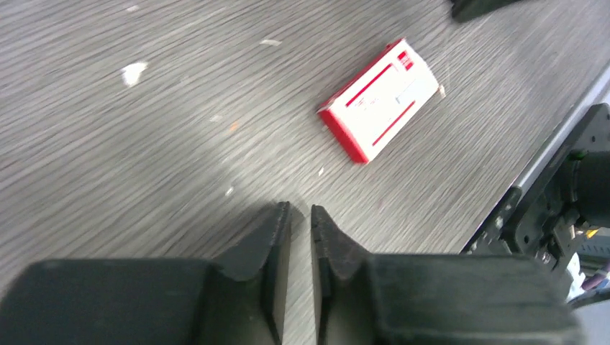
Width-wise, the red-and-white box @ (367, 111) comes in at 3.8 cm.
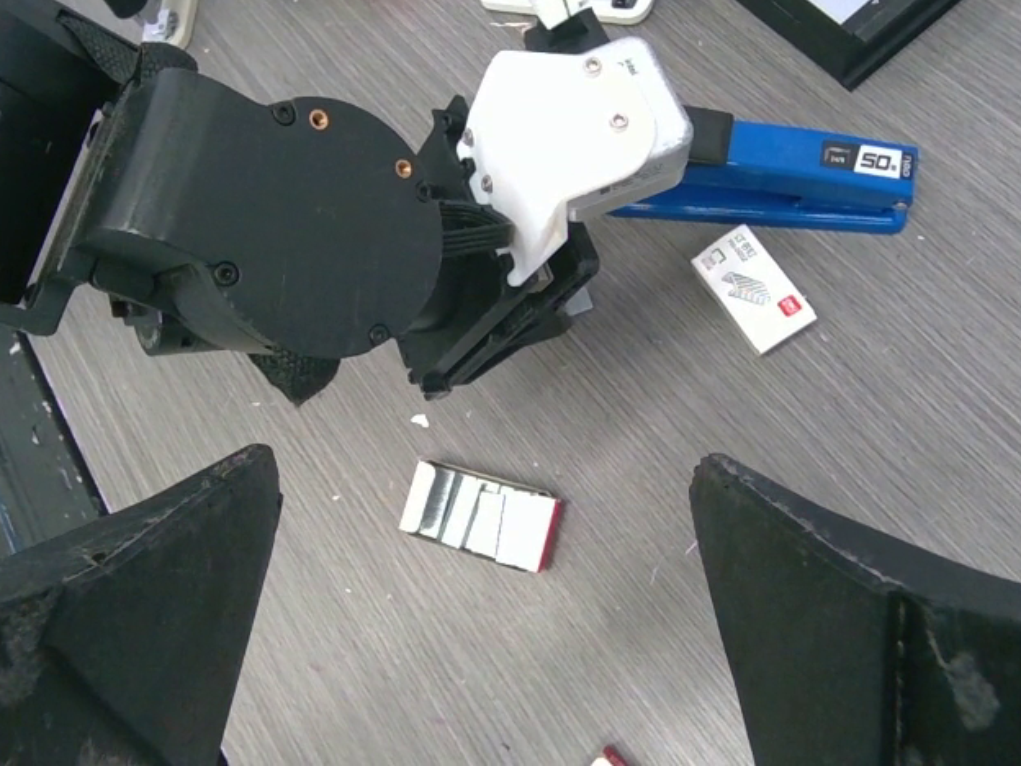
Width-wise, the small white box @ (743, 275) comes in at 3.1 cm.
